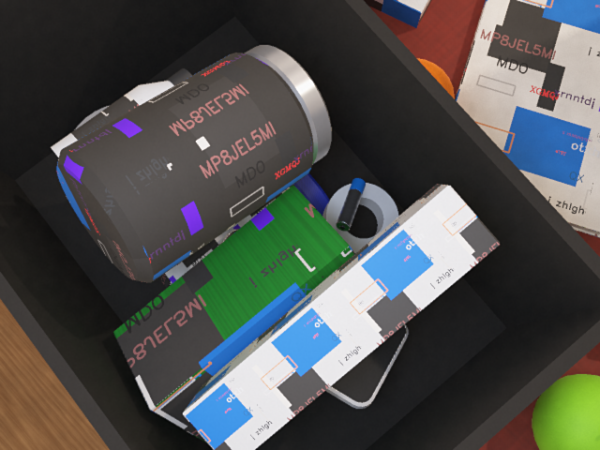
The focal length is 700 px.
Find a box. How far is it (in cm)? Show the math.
Pixel: (340, 322)
Edge pixels: (205, 439), (471, 211)
Apparent size = √((471 − 205)² + (439 − 211)²) = 350 px
Actual size ≈ 18.4 cm
Depth = focal length × actual size / apparent size = 700 × 18.4 / 350 = 36.8 cm
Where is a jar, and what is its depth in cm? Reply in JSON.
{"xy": [195, 159], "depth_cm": 36.2}
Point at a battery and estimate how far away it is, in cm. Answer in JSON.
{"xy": [351, 204], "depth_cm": 50.8}
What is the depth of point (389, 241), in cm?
36.0
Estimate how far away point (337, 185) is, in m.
0.607
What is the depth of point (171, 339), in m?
0.435
